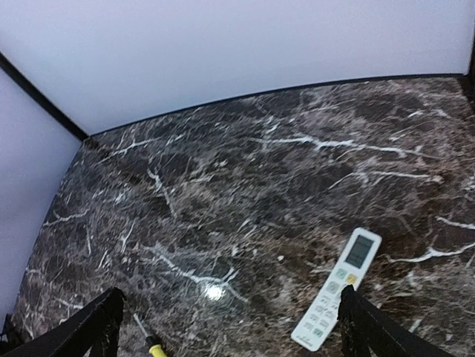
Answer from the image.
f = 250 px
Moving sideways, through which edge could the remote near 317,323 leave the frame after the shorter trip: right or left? Right.
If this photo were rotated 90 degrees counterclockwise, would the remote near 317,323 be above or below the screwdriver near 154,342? Above.
